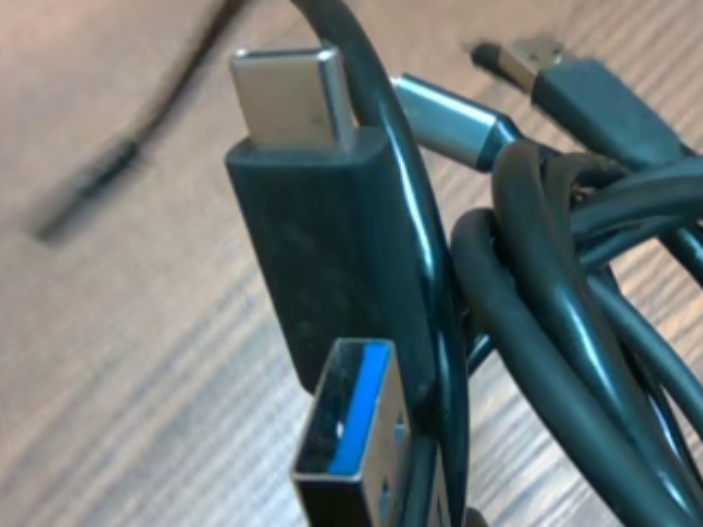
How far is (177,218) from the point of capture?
33.7 cm

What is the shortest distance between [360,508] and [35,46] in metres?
0.393

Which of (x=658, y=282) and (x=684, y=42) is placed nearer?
(x=658, y=282)

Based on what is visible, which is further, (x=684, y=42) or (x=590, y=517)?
(x=684, y=42)

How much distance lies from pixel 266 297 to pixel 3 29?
21.9 centimetres

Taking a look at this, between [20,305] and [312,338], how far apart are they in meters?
0.271

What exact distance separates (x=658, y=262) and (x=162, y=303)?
8.76 inches

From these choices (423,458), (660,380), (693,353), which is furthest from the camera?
(693,353)

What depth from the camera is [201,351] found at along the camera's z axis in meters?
0.306

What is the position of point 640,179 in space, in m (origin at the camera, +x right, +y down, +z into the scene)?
(0.039, -0.011, 0.093)

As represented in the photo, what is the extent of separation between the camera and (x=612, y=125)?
11.5 centimetres

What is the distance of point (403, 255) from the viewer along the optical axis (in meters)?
0.082

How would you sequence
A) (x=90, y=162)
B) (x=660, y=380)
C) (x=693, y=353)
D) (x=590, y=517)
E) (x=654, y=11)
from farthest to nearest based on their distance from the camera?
(x=654, y=11) → (x=90, y=162) → (x=693, y=353) → (x=590, y=517) → (x=660, y=380)

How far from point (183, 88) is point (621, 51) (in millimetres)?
229

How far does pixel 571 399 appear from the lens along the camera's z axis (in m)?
0.067

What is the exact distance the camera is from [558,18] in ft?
1.251

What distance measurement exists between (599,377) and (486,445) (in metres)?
0.218

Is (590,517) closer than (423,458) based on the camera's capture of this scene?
No

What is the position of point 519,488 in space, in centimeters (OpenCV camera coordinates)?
(6.6, 8.9, 27.0)

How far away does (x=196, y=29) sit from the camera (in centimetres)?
39.0

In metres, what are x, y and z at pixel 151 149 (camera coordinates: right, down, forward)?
(-0.096, -0.055, 0.356)

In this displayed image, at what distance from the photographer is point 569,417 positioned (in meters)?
0.067

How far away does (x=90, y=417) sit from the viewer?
0.296m
